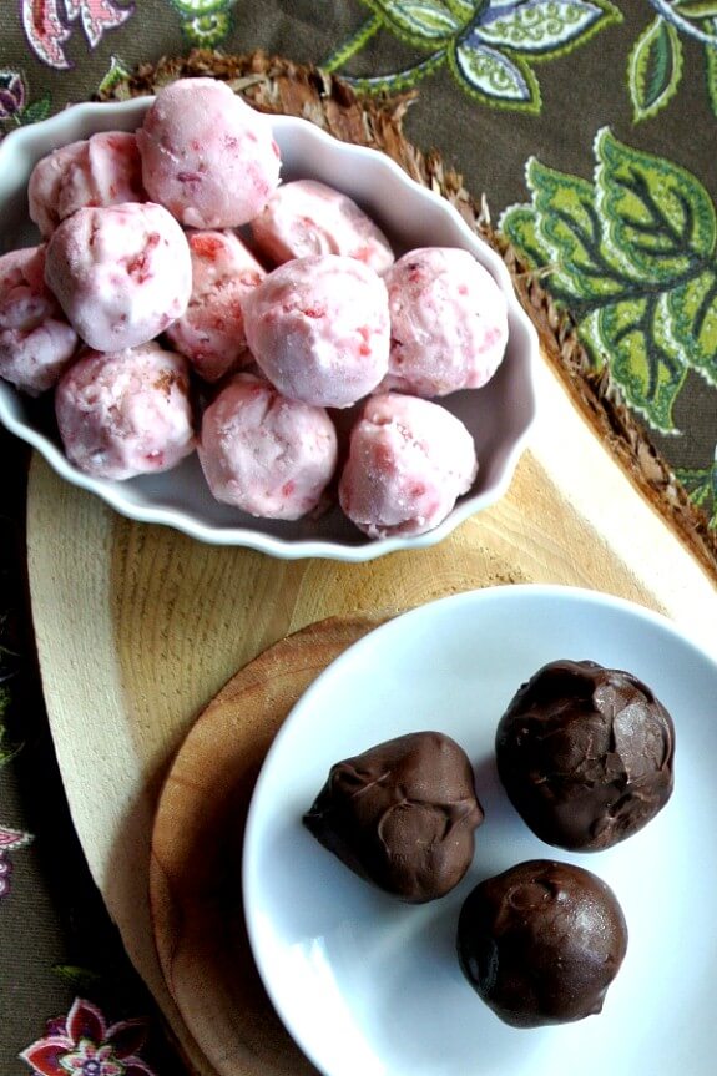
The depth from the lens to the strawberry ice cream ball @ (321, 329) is 13 inches.
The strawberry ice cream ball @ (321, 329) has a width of 1 inch.
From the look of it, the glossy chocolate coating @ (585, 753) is 14 inches from the camera.
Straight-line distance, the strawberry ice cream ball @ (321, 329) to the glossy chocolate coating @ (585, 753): 4 inches.
